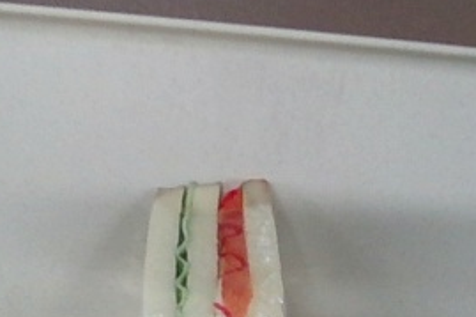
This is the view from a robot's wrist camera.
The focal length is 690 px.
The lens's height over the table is 0.28 meters.
